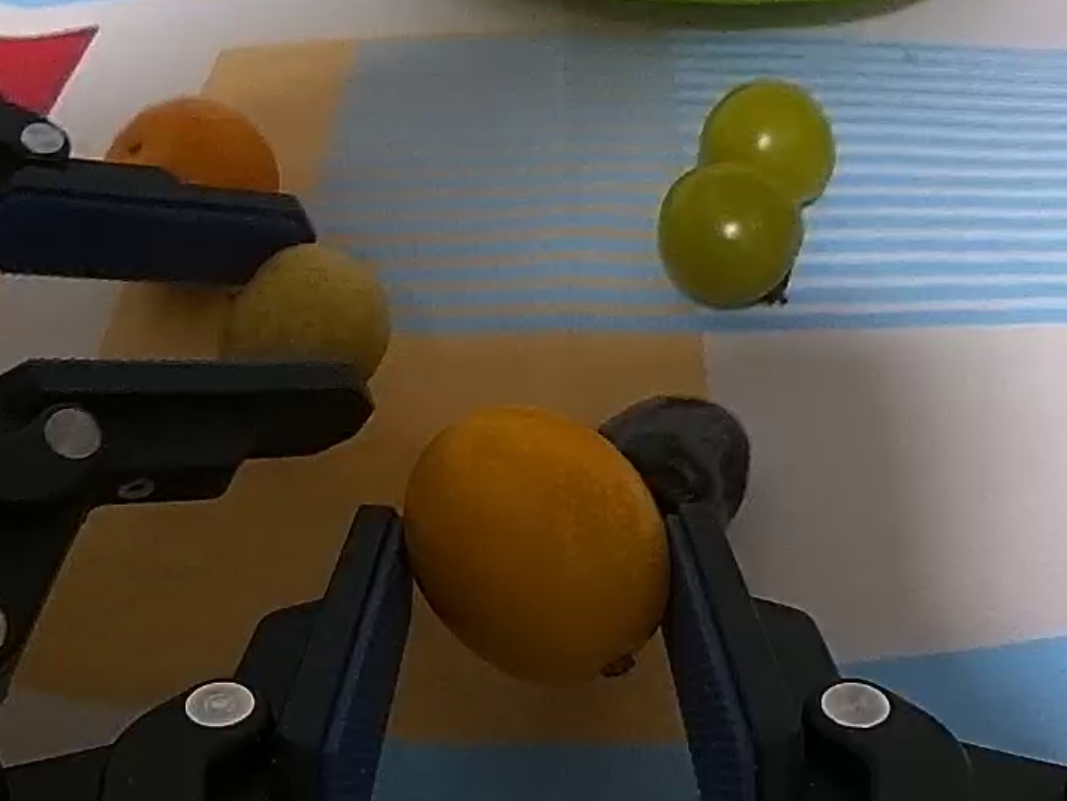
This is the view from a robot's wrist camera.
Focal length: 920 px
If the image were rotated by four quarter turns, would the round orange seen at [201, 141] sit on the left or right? left
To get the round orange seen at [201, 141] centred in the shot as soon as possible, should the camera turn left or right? left
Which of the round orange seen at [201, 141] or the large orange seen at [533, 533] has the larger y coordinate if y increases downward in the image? the large orange
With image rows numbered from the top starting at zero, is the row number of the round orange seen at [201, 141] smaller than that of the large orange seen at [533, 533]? yes
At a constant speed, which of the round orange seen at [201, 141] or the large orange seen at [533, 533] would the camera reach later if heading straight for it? the round orange
